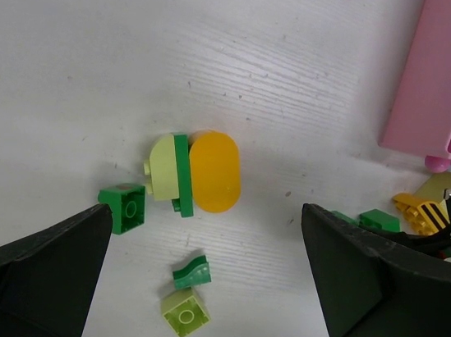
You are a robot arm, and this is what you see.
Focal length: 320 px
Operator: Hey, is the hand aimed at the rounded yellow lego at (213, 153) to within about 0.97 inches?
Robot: no
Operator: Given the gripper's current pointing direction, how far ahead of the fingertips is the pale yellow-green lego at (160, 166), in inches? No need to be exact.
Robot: around 3 inches
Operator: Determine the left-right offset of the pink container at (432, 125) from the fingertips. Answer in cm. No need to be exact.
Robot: right by 18 centimeters
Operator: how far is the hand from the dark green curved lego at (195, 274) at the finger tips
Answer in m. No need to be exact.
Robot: around 0.15 meters
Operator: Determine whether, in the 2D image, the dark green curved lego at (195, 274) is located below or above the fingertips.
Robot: below
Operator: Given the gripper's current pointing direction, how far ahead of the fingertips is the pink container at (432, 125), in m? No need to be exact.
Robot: around 0.11 meters
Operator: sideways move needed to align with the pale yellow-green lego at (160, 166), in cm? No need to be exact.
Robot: left by 4 centimeters
